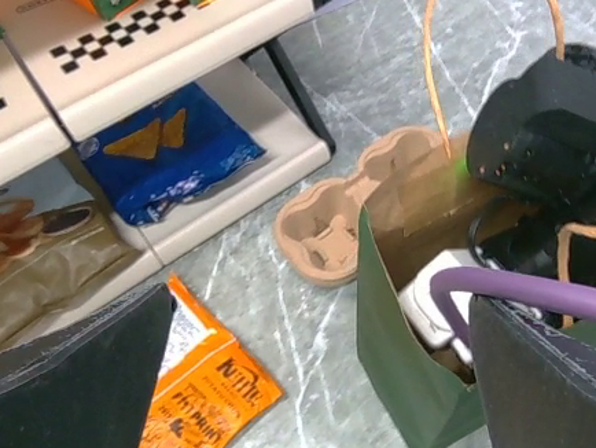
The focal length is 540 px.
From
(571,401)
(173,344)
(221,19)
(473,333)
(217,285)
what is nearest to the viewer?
(571,401)

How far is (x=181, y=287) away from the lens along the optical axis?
56.2cm

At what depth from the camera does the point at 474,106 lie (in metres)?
0.678

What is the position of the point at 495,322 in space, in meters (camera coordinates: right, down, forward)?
(0.045, 0.023, 0.120)

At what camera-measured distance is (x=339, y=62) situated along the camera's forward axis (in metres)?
0.748

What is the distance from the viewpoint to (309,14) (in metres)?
0.476

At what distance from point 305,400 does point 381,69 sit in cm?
45.3

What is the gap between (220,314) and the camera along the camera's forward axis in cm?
56.7

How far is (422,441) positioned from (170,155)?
0.397m

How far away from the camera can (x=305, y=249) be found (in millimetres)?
532

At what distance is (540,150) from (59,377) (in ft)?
0.780

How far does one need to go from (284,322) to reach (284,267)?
0.064 m

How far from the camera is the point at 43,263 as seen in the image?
0.547 m

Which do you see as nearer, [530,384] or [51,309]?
[530,384]

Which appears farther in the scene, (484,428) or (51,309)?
(51,309)

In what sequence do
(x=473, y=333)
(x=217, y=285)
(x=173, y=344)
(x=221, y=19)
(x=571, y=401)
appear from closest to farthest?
(x=571, y=401)
(x=473, y=333)
(x=221, y=19)
(x=173, y=344)
(x=217, y=285)

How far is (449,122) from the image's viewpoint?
66.7 centimetres

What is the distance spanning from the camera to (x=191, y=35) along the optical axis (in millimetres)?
455

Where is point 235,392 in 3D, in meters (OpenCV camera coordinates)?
(-0.057, 0.156, 0.500)

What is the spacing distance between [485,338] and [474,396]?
0.469ft

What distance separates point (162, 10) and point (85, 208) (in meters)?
0.228

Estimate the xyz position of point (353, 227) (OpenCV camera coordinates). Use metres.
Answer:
(0.060, 0.004, 0.572)

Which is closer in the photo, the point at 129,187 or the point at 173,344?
the point at 173,344
